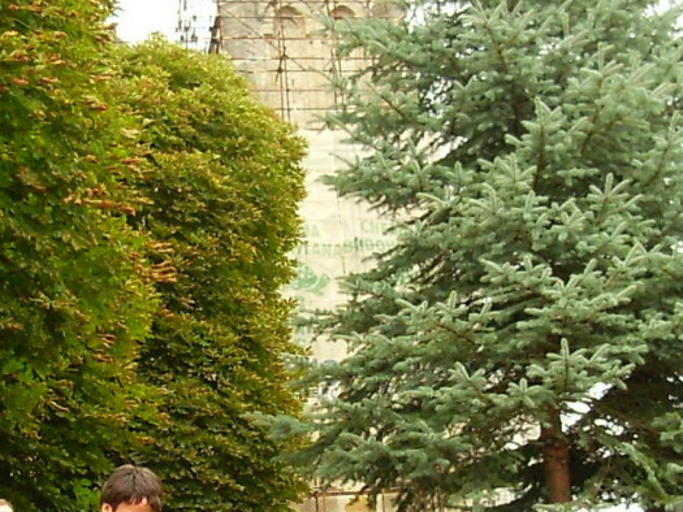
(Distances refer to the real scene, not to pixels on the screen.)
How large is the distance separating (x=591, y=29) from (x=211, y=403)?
423 inches

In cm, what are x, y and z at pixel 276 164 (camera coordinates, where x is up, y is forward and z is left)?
(168, 2848, 120)

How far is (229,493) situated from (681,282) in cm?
1072

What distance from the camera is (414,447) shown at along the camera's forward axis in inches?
618

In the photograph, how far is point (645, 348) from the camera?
1498 cm

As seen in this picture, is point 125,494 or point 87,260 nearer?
point 125,494

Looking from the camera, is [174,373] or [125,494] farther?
[174,373]

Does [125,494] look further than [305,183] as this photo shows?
No

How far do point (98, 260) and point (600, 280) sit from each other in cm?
506

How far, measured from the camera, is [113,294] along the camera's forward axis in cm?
1629

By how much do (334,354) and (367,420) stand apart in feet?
53.6

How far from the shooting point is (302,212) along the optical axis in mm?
32724

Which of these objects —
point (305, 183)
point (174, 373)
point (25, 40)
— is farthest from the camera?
point (305, 183)

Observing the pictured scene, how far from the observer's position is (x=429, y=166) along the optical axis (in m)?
16.7

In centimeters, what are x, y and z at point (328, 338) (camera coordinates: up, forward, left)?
(-92, 1730, 15)

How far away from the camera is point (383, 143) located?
17.2m

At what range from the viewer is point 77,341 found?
15667mm

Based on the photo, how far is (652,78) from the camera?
16.5 metres

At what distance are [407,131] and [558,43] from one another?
6.66ft

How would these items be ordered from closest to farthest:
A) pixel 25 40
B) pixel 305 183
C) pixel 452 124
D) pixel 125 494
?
1. pixel 125 494
2. pixel 25 40
3. pixel 452 124
4. pixel 305 183

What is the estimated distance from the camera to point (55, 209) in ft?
48.9

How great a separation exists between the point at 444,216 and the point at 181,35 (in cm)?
1901

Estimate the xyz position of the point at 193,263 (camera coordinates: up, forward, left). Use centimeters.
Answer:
(-12, 2615, 251)
